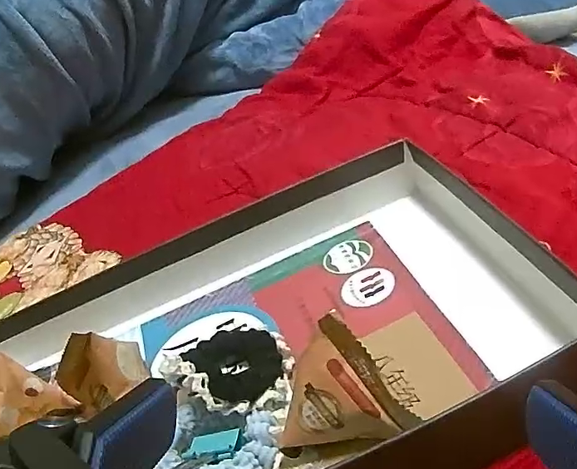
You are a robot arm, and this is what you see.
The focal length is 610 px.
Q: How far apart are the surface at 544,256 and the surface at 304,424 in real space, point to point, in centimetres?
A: about 13.0 centimetres
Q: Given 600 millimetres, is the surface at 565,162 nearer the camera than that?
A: yep
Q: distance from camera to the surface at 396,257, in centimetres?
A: about 35.3 centimetres
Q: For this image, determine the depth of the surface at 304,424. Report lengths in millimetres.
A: about 249 millimetres
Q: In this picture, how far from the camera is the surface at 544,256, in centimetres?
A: about 26.4 centimetres
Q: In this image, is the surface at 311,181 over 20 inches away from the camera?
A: nope
